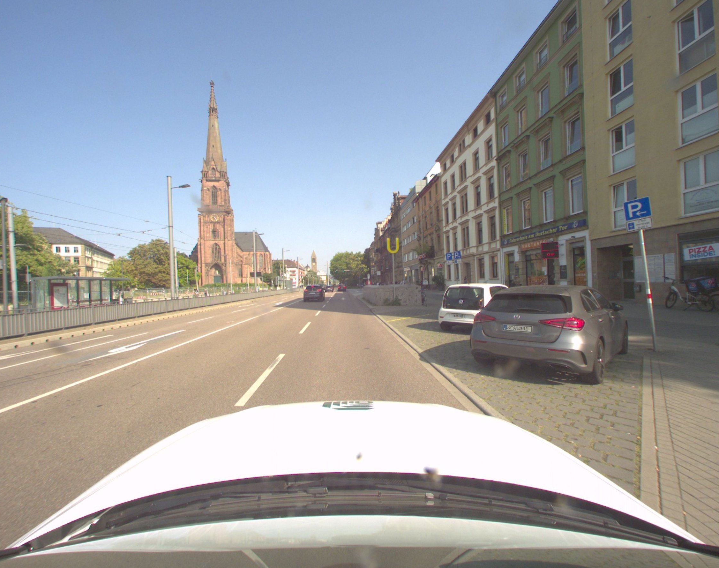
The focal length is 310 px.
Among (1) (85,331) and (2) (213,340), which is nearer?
(2) (213,340)

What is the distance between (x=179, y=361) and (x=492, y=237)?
2769 centimetres

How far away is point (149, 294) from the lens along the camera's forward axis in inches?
1574

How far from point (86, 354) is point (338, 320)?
823 cm

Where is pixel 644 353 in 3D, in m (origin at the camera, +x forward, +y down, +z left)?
(6.61, 1.39, -5.76)

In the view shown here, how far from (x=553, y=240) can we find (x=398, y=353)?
18.0m

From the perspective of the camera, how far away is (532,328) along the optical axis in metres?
4.74

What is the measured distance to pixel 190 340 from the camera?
8551mm

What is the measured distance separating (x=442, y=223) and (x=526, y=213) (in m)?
17.3

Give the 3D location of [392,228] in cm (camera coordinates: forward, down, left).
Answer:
(7205, -1267, -749)

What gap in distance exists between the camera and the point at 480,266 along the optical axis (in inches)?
1222

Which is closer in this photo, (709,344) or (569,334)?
(569,334)

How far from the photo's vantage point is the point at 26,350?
8.77 metres

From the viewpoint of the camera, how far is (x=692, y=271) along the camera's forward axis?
1304cm

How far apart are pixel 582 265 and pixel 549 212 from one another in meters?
4.01

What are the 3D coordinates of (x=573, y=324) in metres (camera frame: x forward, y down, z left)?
(4.51, 0.56, -2.99)

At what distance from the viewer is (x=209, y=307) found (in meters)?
24.7

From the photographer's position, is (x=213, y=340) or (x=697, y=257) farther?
(x=697, y=257)

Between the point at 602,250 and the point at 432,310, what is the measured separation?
924cm

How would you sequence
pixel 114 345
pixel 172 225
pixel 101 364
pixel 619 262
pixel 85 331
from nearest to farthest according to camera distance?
pixel 101 364 < pixel 114 345 < pixel 85 331 < pixel 619 262 < pixel 172 225

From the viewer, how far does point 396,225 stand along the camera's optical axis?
7444 centimetres

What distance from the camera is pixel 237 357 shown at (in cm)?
644

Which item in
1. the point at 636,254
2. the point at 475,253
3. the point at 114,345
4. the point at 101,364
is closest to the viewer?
the point at 101,364
